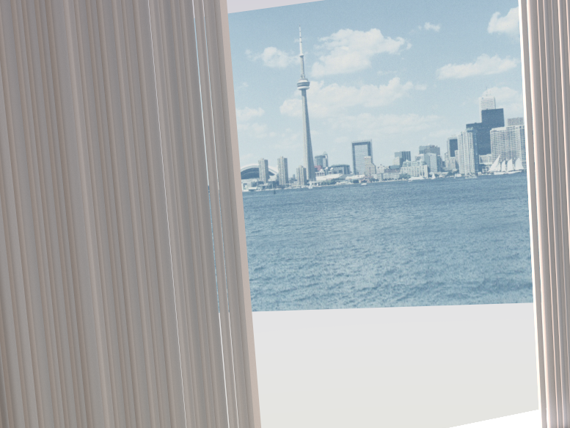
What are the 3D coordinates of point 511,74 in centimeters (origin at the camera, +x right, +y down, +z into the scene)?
(1014, -623, 2903)

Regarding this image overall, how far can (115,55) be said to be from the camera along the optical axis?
1.70 meters

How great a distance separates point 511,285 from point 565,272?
95.9ft

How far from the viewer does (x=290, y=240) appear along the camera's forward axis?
3191 cm

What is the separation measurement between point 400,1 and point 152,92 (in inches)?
1195

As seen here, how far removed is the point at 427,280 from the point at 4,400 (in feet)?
98.0

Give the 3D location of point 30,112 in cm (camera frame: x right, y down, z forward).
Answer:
(-63, -25, 162)

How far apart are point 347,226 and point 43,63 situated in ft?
97.8

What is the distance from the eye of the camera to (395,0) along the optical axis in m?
30.1

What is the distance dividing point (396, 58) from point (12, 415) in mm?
30191

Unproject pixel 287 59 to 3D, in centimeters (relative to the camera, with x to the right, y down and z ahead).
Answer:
(15, -739, 3146)

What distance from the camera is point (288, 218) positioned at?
31874 millimetres

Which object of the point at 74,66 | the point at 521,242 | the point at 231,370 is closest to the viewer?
the point at 74,66

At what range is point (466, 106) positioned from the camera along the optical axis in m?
29.6

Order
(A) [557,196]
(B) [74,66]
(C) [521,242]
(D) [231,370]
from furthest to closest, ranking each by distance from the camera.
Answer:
(C) [521,242] → (A) [557,196] → (D) [231,370] → (B) [74,66]

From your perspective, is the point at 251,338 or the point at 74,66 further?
the point at 251,338

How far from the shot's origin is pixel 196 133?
5.68 feet

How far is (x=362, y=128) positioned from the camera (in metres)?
30.8

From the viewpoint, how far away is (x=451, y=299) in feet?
99.1

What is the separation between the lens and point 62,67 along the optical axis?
165 cm

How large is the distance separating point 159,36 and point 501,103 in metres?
29.6

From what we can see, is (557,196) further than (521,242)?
No
